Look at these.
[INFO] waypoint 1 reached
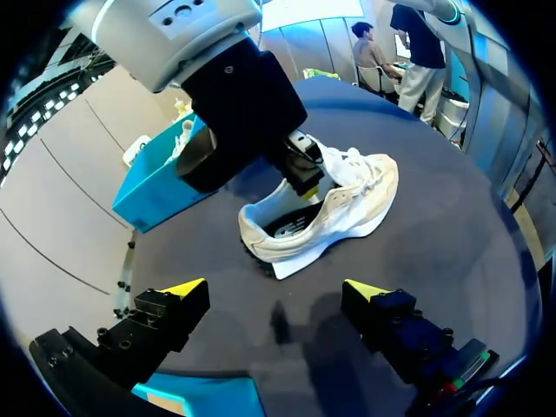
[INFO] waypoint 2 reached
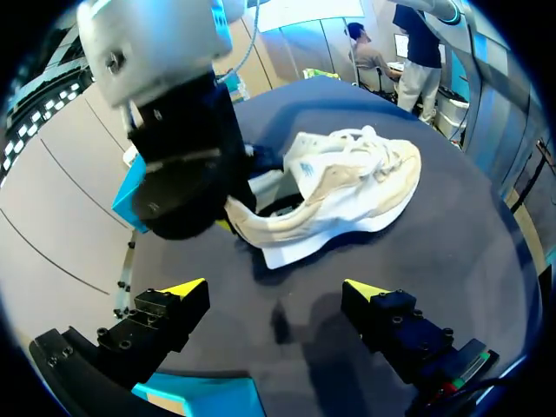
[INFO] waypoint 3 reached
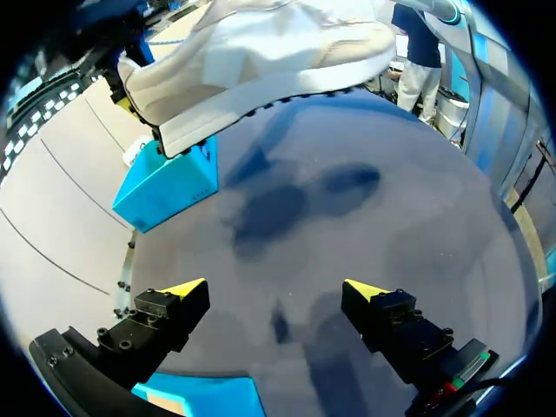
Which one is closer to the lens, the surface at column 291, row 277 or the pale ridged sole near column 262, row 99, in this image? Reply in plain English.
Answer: The pale ridged sole near column 262, row 99 is nearer.
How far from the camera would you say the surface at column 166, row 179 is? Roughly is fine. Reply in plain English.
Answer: Looks like 368 mm.
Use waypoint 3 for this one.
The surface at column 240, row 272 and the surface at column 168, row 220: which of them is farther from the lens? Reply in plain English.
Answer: My answer is the surface at column 168, row 220.
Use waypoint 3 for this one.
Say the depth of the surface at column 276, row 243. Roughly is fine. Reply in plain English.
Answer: Around 314 mm.
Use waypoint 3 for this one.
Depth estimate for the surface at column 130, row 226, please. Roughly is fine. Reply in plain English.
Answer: Depth: 1725 mm.
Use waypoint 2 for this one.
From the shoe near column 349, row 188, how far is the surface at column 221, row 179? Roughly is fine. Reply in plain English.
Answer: It comes to 140 mm.
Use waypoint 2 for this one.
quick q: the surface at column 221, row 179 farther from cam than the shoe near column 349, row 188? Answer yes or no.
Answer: no
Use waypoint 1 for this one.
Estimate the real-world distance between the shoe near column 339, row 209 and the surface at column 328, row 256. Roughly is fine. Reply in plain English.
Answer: Straight line: 89 mm.
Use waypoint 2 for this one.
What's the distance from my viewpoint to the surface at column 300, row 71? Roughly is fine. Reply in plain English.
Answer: Maybe 1583 mm.
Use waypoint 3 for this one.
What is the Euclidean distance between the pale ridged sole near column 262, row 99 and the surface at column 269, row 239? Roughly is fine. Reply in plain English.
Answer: The distance is about 241 mm.
